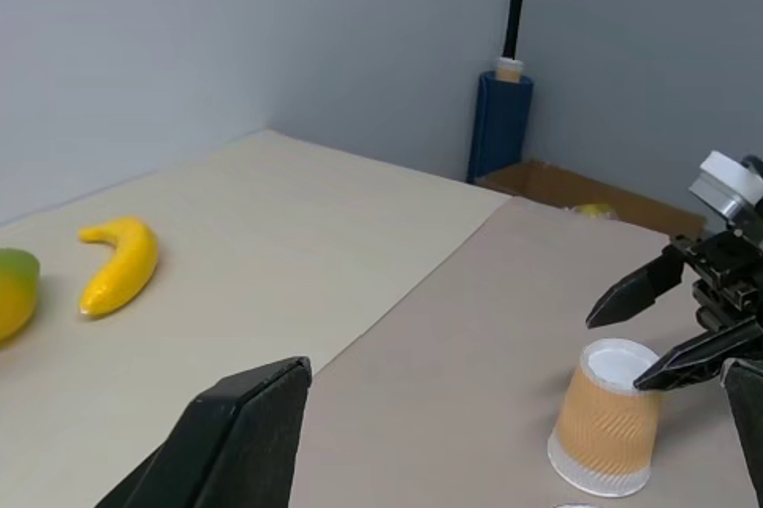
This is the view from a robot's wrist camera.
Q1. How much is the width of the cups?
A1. roughly 6.0 centimeters

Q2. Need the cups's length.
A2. About 9.9 centimeters, I think.

